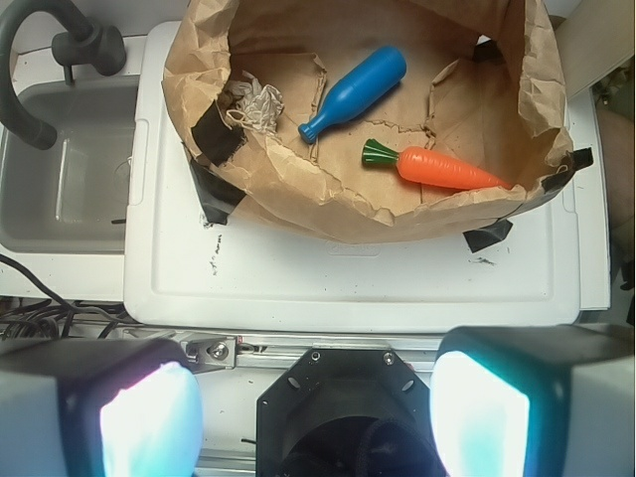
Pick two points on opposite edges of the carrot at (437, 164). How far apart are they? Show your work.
True size ~ 2.7 cm
Edge pixels: (433, 185), (440, 153)
Size in the image = sqrt((440 - 433)**2 + (185 - 153)**2) = 33 px
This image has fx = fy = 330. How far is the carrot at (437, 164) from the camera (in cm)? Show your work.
Distance from the camera = focal length * true size / size in the image = 330 * 2.7 / 33 = 27.0 cm
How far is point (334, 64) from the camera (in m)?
0.30
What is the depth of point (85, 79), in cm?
32.9
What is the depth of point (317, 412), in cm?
21.8
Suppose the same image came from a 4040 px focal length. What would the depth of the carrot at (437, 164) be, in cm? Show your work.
Distance from the camera = focal length * true size / size in the image = 4040 * 2.7 / 33 = 330.5 cm
